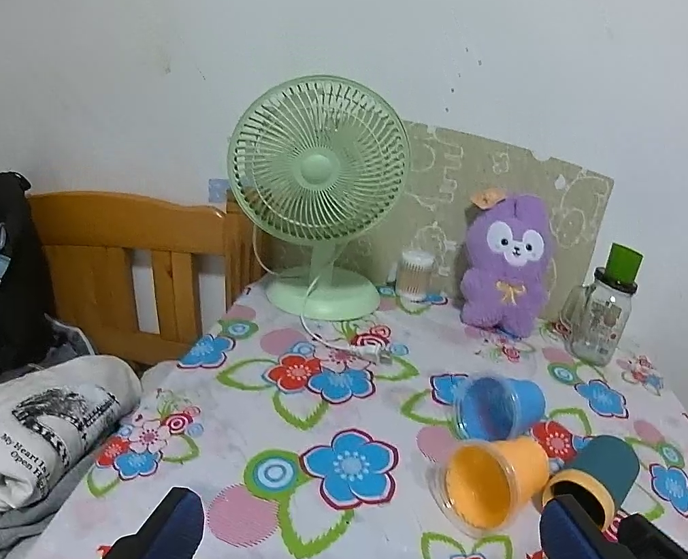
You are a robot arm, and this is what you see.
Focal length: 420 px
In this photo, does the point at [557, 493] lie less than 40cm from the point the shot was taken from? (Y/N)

Y

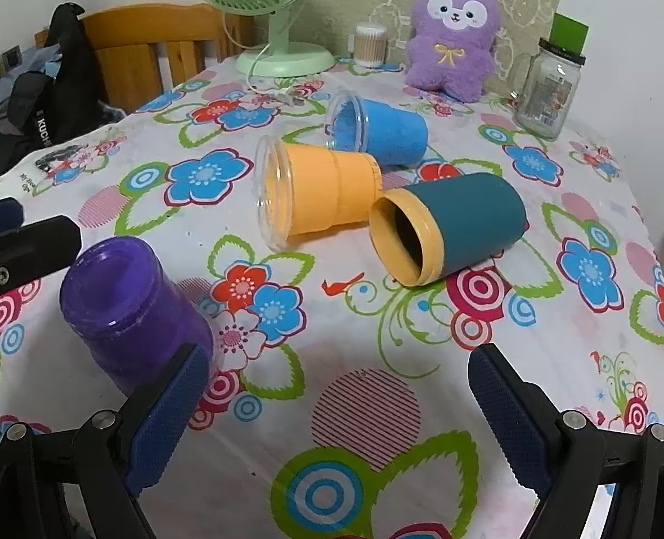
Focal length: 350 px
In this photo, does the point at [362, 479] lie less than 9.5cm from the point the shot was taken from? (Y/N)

N

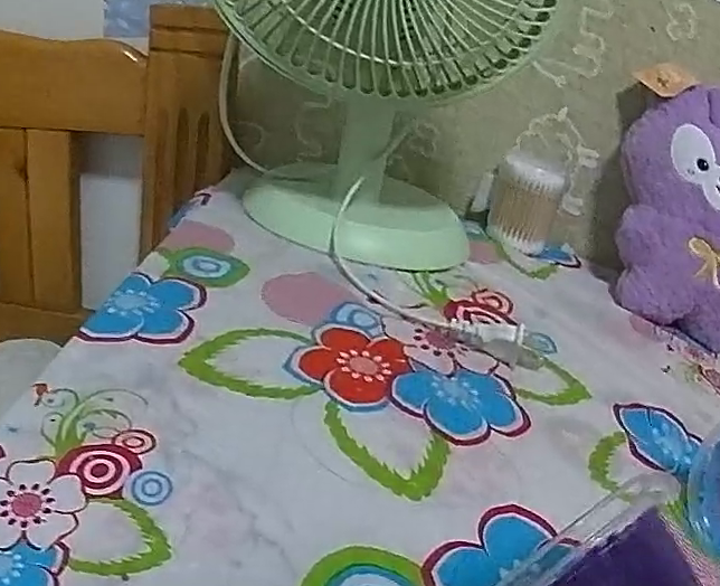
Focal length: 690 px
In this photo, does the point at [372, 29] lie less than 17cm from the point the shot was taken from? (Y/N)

N

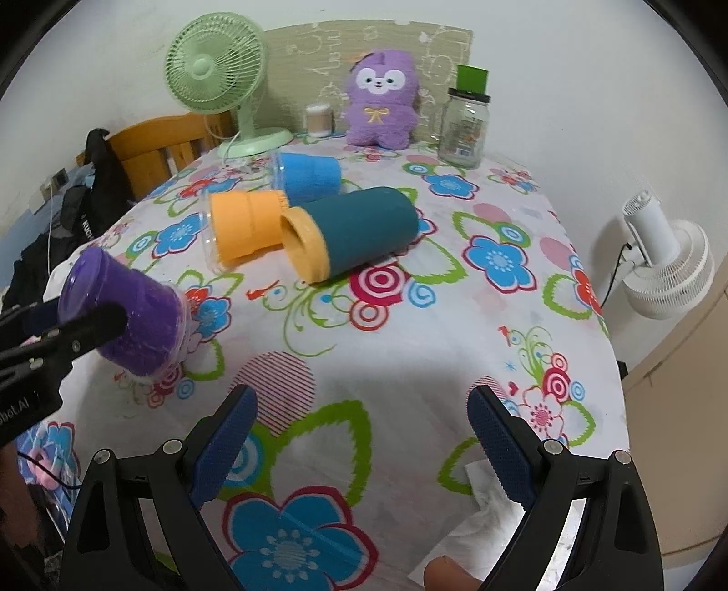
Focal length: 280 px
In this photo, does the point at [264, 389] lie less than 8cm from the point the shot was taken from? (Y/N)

N

